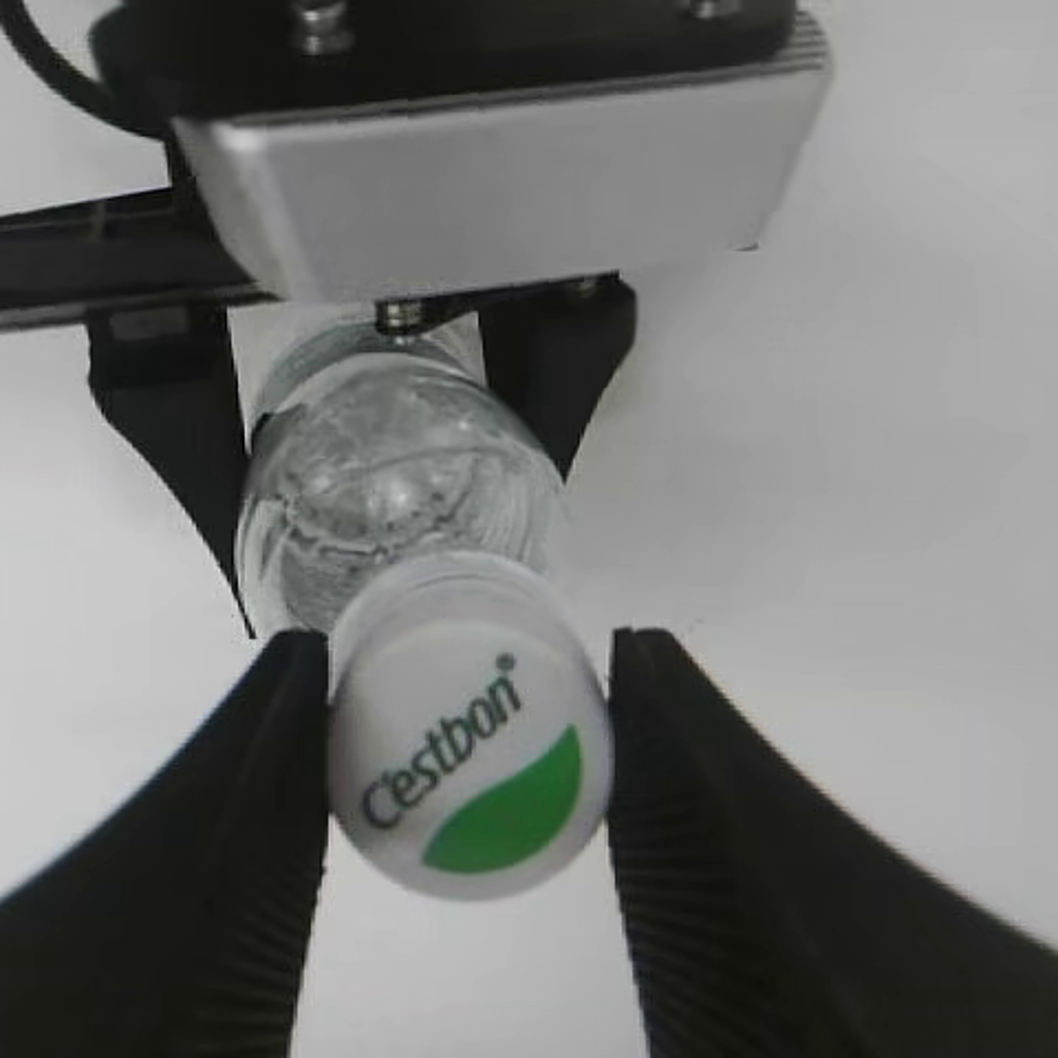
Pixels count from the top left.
Question: The bottle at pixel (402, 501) won't move. To reach it, does the white cap at pixel (470, 761) go up or down in the image?
Answer: Up.

Question: The gripper's maximum opening is 2 inches. Is the white cap at pixel (470, 761) too wide to go between the fingers?
Answer: No.

Question: Does moving the bottle to where the white cap at pixel (470, 761) is mean moving it farther from the camera or closer to the camera?
Answer: Closer.

